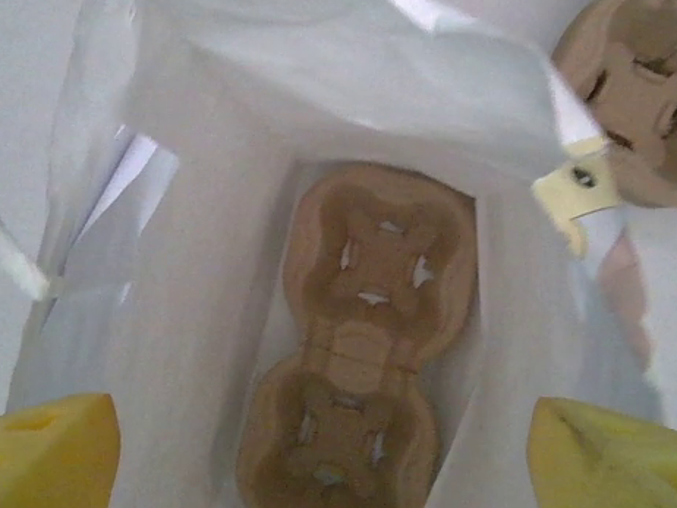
Question: Estimate how far from the lens the surface at (10,346) is.
Answer: 0.395m

Question: Estimate how far from the lens the surface at (27,477) is.
Answer: 0.068m

Question: Estimate how far from the lens the surface at (624,34) is.
Answer: 0.311m

Question: Estimate how far from the lens the surface at (466,387) is.
Answer: 0.362m

Question: Estimate how far from the lens the surface at (180,37) is.
Answer: 0.150m

